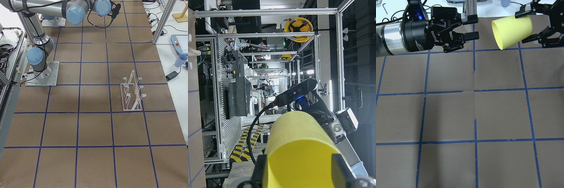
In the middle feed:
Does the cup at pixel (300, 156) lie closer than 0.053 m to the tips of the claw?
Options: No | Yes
Yes
